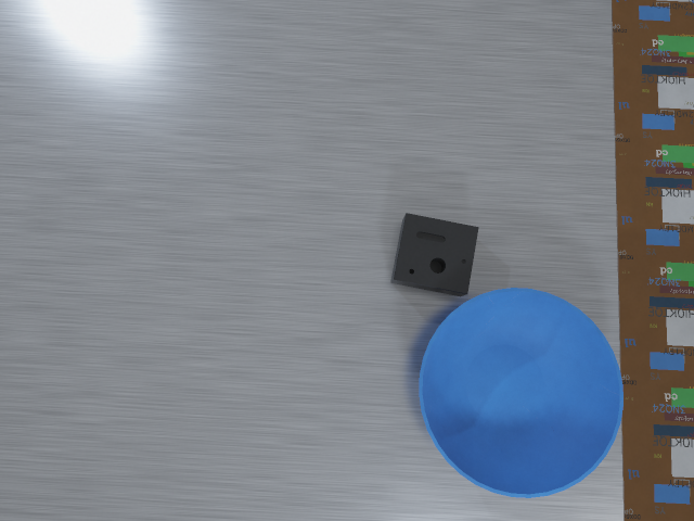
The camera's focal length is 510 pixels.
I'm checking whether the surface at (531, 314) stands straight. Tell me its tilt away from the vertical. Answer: around 41 degrees
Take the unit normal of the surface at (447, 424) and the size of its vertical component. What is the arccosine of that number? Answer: around 48 degrees
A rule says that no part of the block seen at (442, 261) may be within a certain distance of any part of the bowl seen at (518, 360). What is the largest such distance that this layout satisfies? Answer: around 12 mm
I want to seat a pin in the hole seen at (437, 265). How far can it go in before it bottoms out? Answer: around 19 mm
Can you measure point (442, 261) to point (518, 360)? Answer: around 119 mm
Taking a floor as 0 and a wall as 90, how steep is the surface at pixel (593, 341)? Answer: around 63 degrees
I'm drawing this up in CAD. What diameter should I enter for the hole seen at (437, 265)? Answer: around 14 mm
